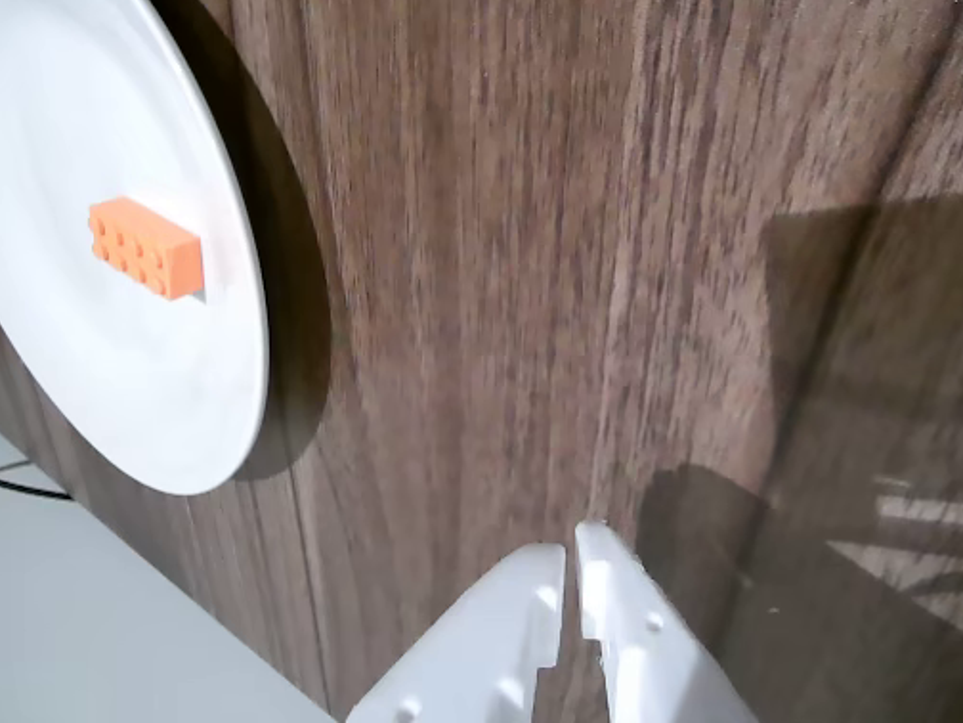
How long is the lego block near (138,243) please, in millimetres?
It comes to about 37 millimetres.
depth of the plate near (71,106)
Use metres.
Its depth is about 0.217 metres.
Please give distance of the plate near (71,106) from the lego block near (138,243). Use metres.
Roughly 0.066 metres in a straight line.
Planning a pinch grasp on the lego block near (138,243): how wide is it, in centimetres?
Something like 1.9 centimetres.
